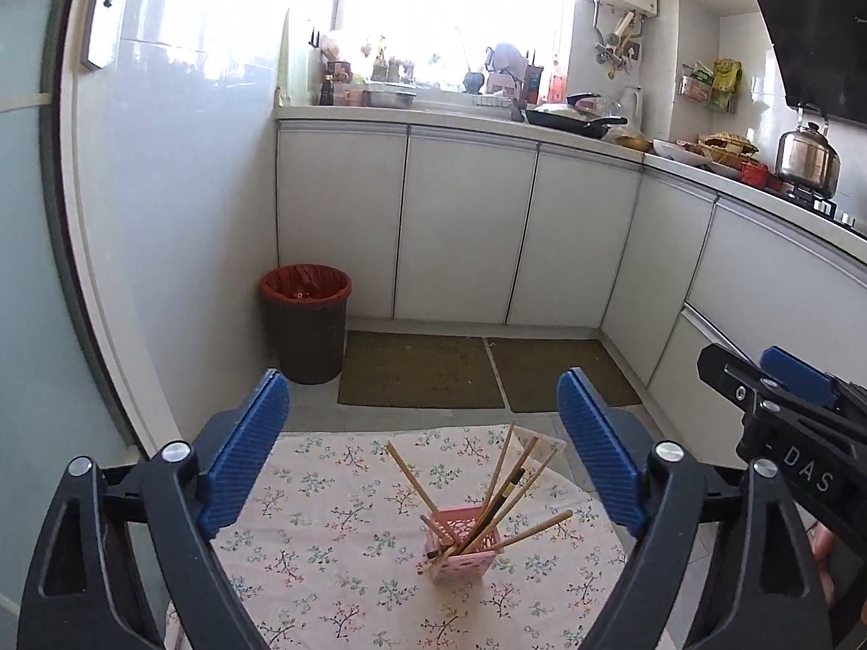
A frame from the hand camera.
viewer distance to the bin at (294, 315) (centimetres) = 93.9
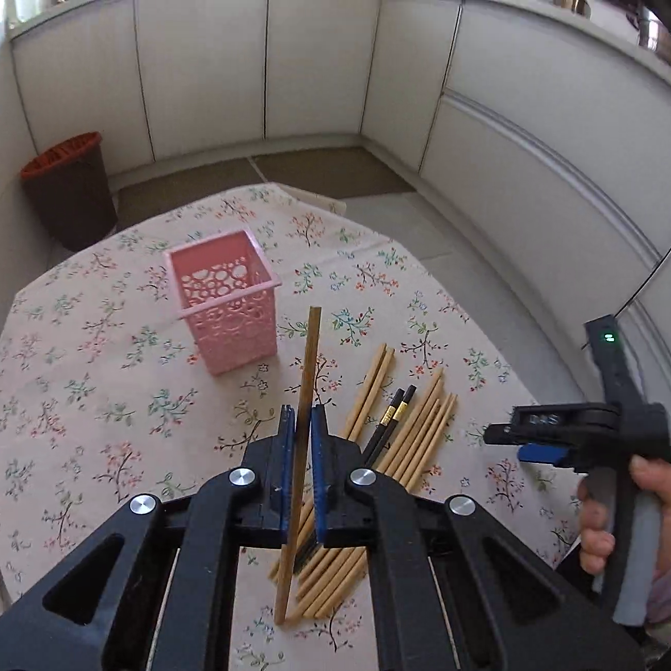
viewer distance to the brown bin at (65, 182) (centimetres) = 56.4
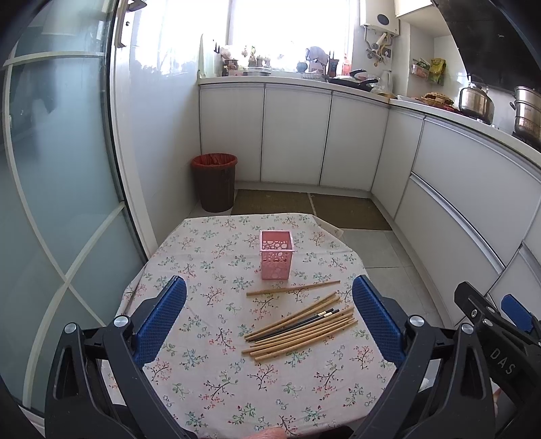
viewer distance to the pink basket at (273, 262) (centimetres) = 46.5
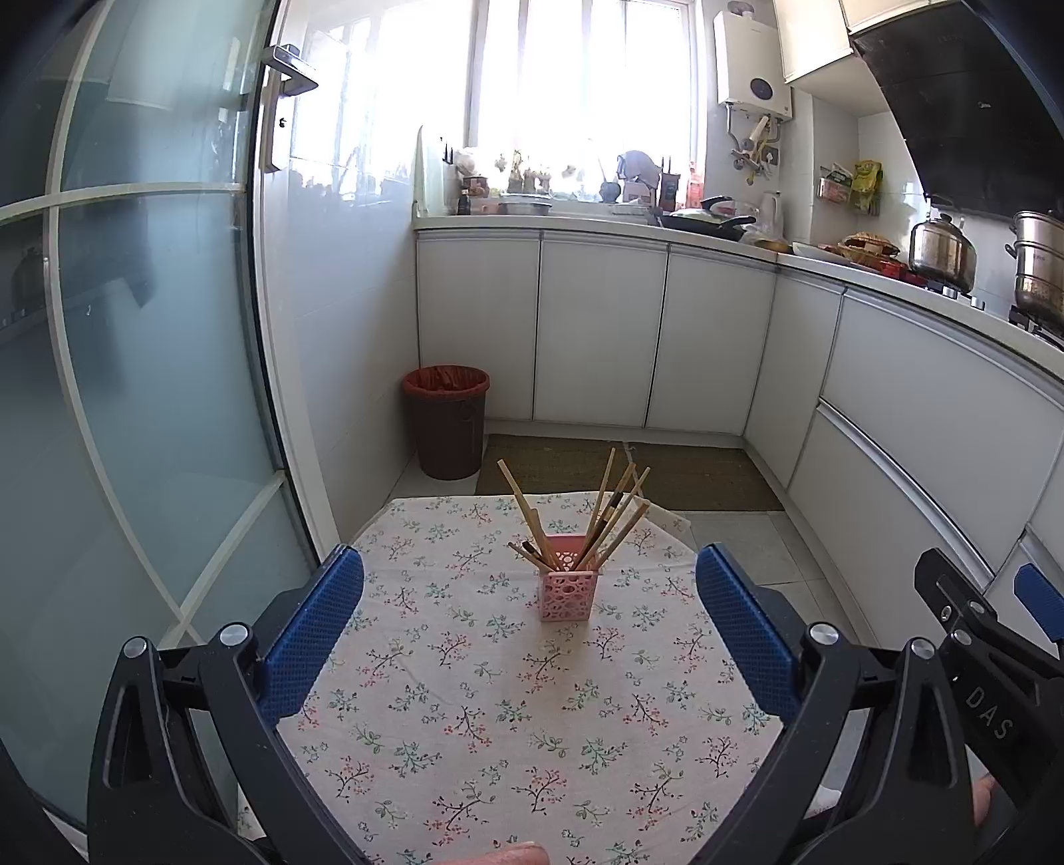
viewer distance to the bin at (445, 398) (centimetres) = 110.0
